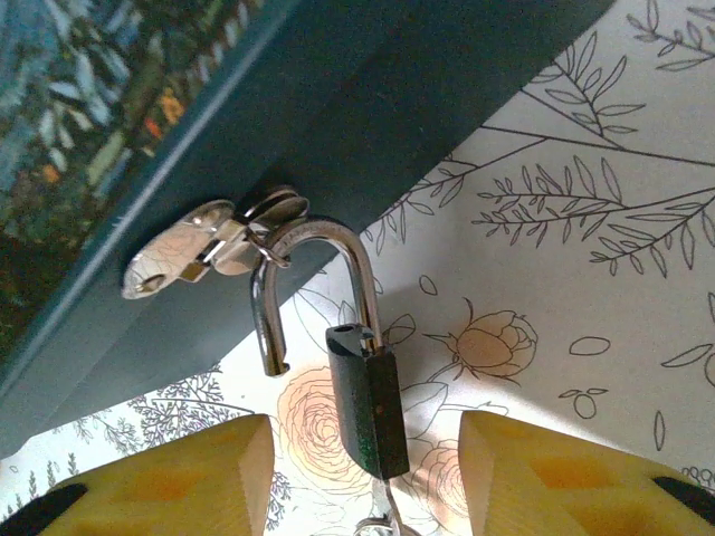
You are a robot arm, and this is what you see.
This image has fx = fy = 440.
For the padlock at x=370, y=408 to get to the metal hasp at x=184, y=262, it must be dragged across the image to the left.
Considering only the image's vertical axis, the way the metal hasp at x=184, y=262 lies from the padlock at x=370, y=408 is up.
